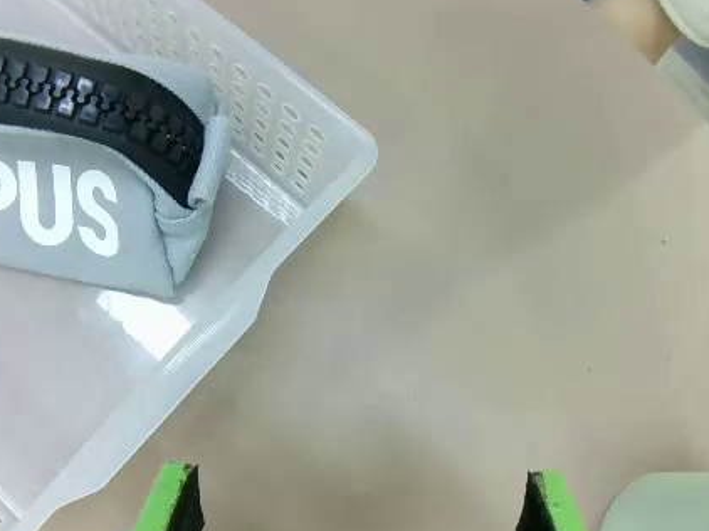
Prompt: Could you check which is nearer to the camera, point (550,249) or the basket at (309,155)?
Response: the basket at (309,155)

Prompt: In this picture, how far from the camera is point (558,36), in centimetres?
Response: approx. 32.0 cm

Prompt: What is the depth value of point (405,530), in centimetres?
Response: approx. 24.7 cm

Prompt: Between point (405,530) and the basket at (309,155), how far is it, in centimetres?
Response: approx. 16.3 cm

